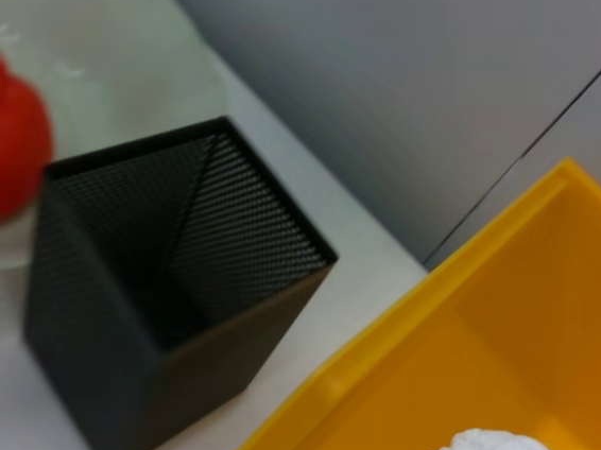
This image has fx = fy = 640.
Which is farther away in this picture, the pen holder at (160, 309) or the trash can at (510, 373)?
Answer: The trash can.
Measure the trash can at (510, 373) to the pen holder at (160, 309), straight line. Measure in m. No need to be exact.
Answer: ~0.20 metres.
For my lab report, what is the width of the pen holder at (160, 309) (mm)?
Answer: ~124 millimetres.
